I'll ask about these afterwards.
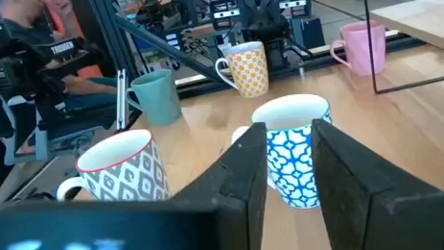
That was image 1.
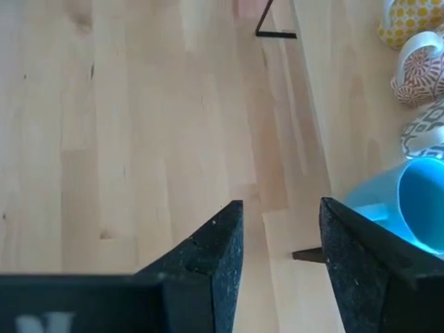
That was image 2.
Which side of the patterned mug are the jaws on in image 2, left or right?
left
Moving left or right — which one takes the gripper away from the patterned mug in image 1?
right
